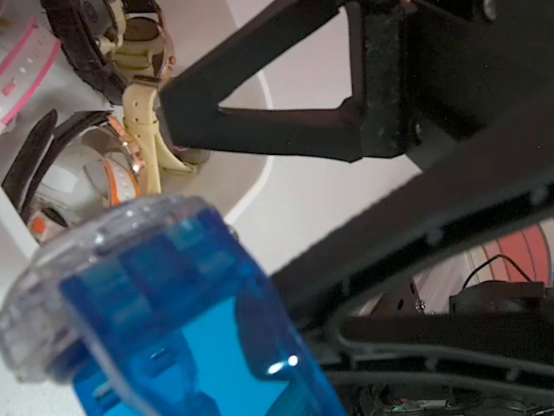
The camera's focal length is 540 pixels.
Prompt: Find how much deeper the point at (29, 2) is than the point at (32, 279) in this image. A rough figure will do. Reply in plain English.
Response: The extra depth of the point at (29, 2) over the point at (32, 279) is 19 centimetres.

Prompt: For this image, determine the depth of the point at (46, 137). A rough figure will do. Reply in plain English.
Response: Looking through the camera, the point at (46, 137) is about 24 centimetres away.

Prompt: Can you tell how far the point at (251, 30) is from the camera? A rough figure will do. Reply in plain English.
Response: The depth of the point at (251, 30) is 15 centimetres.

